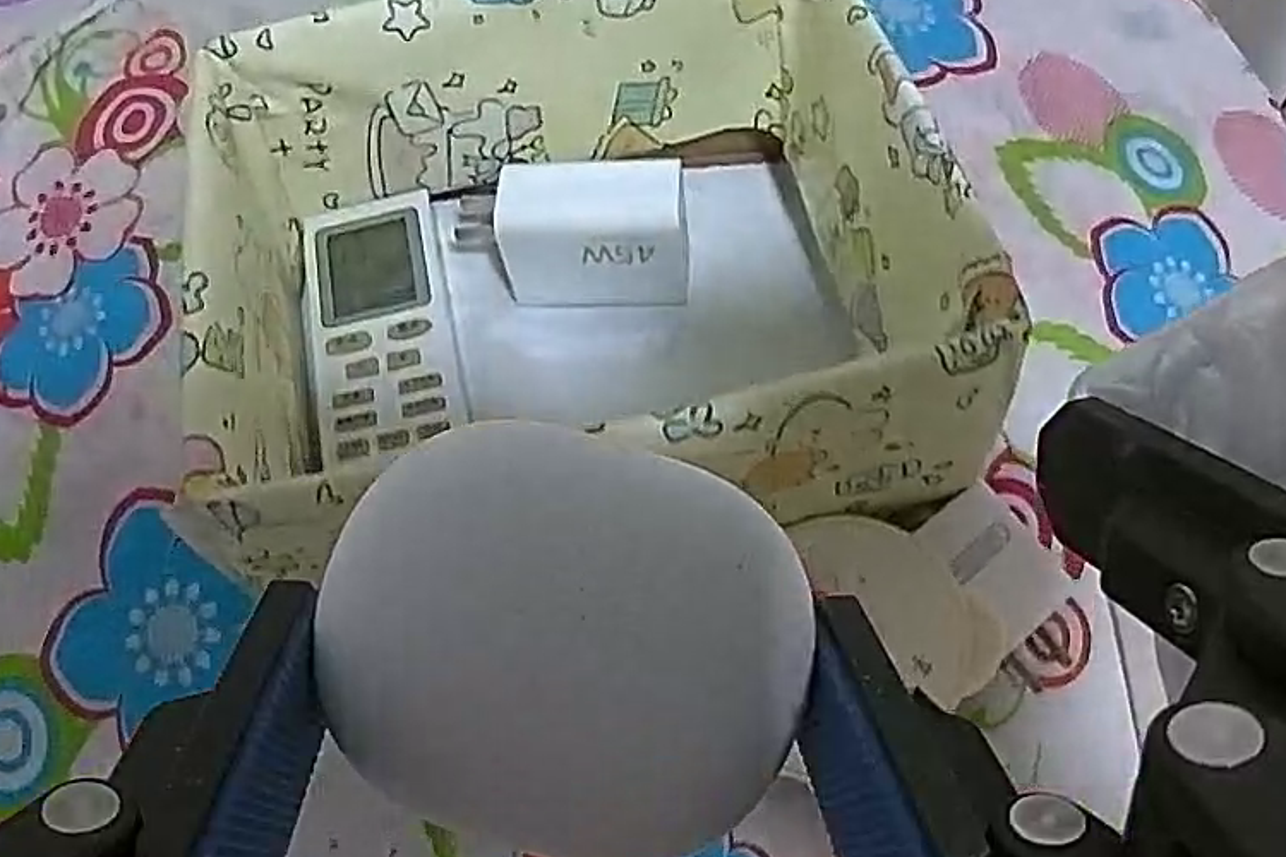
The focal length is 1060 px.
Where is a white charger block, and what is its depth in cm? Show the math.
Position in the image: (587, 232)
Endpoints: (494, 233), (686, 230)
Apparent span = √((686 − 494)² + (233 − 230)²) = 192 px
True span ≈ 5.8 cm
Depth = focal length × true span / apparent span = 1060 × 5.8 / 192 = 32.0 cm
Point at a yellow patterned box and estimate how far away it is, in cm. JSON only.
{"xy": [624, 53], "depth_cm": 32.4}
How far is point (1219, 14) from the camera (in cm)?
84.8
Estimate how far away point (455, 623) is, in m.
0.103
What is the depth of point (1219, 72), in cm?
41.7
